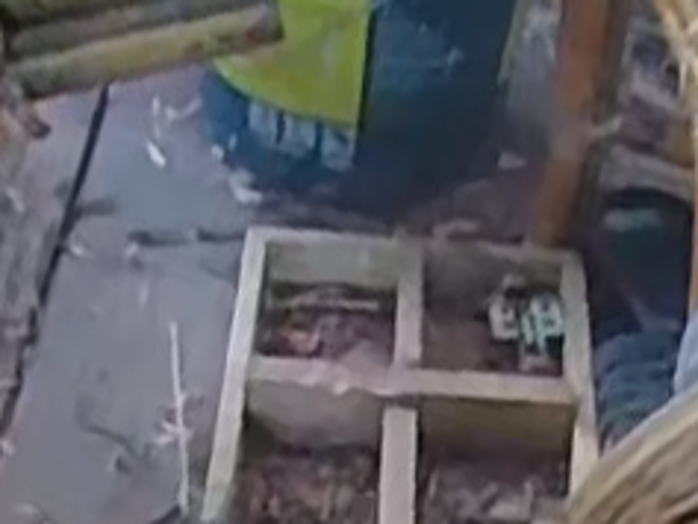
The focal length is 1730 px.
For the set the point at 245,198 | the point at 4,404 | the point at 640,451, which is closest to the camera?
the point at 640,451

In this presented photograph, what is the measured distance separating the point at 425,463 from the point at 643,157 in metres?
0.33

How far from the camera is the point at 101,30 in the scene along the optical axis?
0.90m

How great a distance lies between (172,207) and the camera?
1.38 meters

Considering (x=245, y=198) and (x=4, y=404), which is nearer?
(x=4, y=404)

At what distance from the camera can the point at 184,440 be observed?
3.878ft

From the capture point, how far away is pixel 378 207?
4.522 ft

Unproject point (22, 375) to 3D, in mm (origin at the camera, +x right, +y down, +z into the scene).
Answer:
(-228, 80, 1221)

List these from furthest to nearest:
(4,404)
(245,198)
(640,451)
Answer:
1. (245,198)
2. (4,404)
3. (640,451)

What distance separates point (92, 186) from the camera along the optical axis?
4.513 feet

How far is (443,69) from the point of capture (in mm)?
1328

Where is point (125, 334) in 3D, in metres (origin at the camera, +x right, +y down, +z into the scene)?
(-0.161, 0.052, 1.252)

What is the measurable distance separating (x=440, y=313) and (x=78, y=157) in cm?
32.2

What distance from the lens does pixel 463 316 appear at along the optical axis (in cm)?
129.8

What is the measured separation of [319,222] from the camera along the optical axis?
1.38 m

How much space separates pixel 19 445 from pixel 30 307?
0.501ft

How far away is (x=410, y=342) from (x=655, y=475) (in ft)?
1.21

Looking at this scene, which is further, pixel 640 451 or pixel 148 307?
pixel 148 307

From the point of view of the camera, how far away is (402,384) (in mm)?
1138

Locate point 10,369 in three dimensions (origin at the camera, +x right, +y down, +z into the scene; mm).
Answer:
(-237, 76, 1225)

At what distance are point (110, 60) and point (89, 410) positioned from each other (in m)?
0.37

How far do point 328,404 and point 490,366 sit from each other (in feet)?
0.46

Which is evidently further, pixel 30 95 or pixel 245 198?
pixel 245 198
